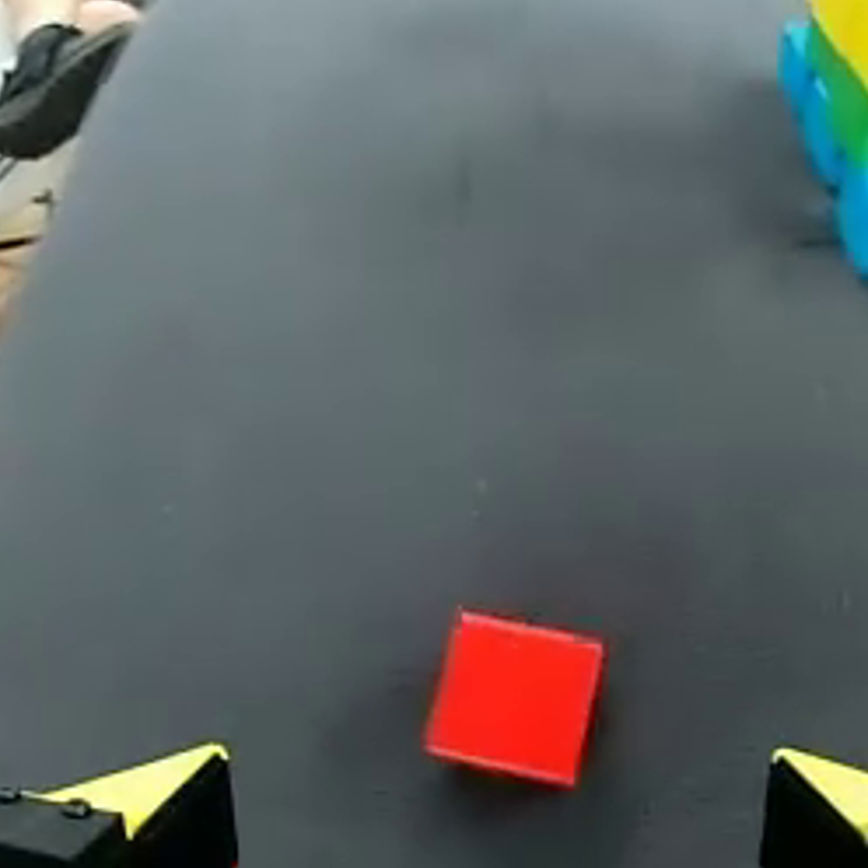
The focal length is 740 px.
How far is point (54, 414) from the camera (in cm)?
22.4
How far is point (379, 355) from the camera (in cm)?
22.1
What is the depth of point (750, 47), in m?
0.279
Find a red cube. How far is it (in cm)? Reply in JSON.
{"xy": [512, 705], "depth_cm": 14.9}
